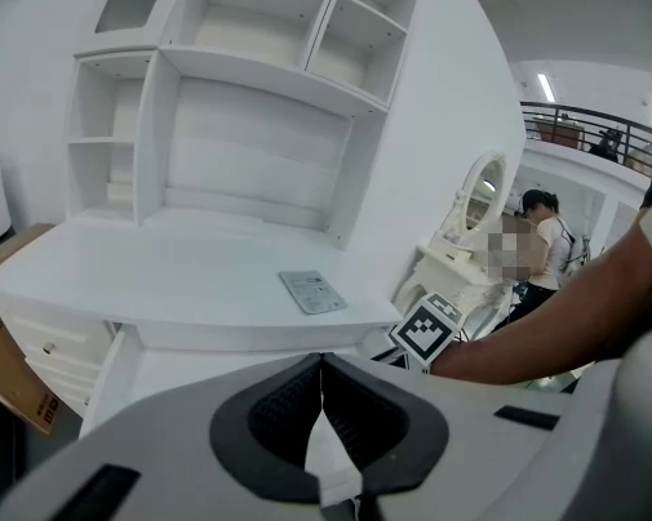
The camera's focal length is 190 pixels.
1. Say how much deeper pixel 318,150 sits than pixel 351,373.
66.3 centimeters
2. Which object lies further away from the lens, pixel 191,353 or pixel 310,183?
pixel 310,183
3. Guess how far pixel 452,203 is from the lens.
117.9 centimeters
4. Looking at this photo, is pixel 142,190 or pixel 479,210 farther from where the picture was taken?
pixel 479,210
5. Judging from the image, how far is pixel 191,353 from pixel 318,150?
81.1 centimeters
